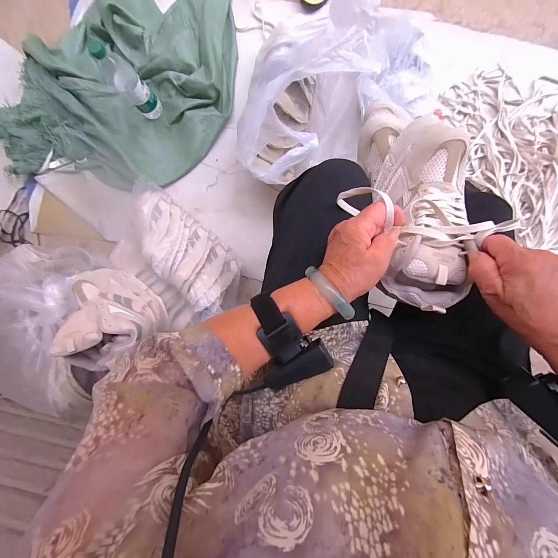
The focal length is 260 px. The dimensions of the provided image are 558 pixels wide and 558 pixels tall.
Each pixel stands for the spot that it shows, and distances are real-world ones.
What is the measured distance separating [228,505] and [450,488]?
131 mm

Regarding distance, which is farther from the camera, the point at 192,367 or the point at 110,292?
the point at 110,292

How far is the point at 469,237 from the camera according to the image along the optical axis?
0.295m

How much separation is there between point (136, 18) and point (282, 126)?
0.608 m

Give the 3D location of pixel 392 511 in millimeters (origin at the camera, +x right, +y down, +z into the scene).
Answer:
(61, 125, 143)

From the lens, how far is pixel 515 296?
0.786 ft

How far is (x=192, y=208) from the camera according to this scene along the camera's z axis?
30.80 inches

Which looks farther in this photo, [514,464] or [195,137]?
[195,137]

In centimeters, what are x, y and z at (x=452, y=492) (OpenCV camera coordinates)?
(9.9, 12.2, 15.2)

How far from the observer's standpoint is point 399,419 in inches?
8.35

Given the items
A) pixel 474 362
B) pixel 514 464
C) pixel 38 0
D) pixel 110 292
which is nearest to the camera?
pixel 514 464

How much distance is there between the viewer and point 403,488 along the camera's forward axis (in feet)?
0.496

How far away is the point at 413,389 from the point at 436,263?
13.5 cm

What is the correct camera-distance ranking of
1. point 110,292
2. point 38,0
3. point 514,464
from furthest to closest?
point 38,0 → point 110,292 → point 514,464

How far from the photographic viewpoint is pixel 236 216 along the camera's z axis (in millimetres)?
797

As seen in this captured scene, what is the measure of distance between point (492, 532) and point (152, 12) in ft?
3.918

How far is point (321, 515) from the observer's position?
14.1 cm

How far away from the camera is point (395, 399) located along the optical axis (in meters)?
0.246

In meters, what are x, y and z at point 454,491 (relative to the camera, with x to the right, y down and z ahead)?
(0.101, 0.123, 0.152)

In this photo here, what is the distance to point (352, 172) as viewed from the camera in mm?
356

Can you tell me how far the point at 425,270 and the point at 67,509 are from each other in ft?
1.122

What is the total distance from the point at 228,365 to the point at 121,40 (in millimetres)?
1016

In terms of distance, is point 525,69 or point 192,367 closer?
point 192,367
